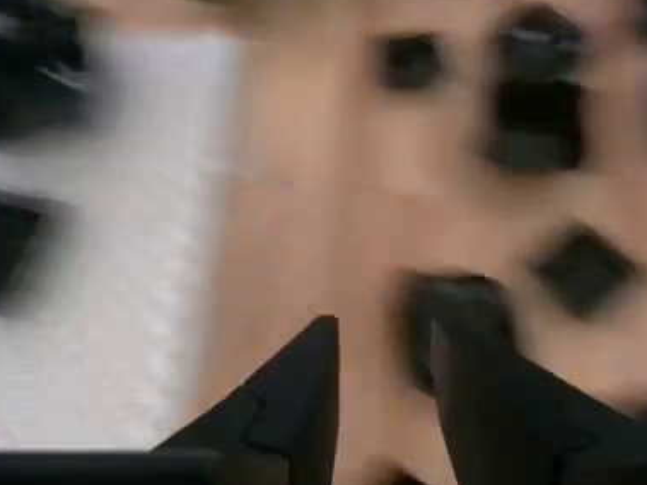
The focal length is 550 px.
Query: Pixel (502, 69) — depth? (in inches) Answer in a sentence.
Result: The camera is separated from pixel (502, 69) by 18 inches.
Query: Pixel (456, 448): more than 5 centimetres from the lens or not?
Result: yep
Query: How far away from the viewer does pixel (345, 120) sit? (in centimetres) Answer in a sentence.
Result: Pixel (345, 120) appears at a camera distance of 47 centimetres.
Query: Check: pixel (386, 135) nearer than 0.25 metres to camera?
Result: nope
